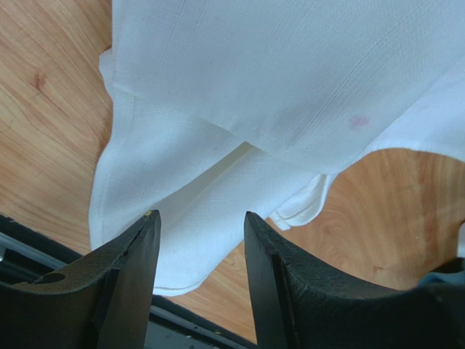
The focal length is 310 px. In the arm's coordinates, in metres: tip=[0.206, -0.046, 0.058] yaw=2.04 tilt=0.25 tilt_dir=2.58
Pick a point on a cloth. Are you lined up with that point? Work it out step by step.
Cloth: pixel (264, 89)
Where the gripper would land: (187, 162)
Offset right in the picture ≈ 0.035 m
Offset up in the picture ≈ 0.047 m
Picture right, in the arm's axes = (cos(yaw), sin(yaw)) = (cos(2.04), sin(2.04)) = (-0.452, 0.892)
Picture up, in the arm's axes = (-sin(yaw), cos(yaw)) = (-0.892, -0.452)
Move = offset right × picture right + offset up × picture up = 0.035 × (-0.452, 0.892) + 0.047 × (-0.892, -0.452) = (-0.058, 0.010) m
Target = tip + move = (0.206, -0.046) + (-0.058, 0.010) = (0.148, -0.036) m
Distance to move = √((-0.058)² + 0.010²) = 0.059 m
Lined up (within 0.02 m)? 0.059 ≥ 0.02, so no
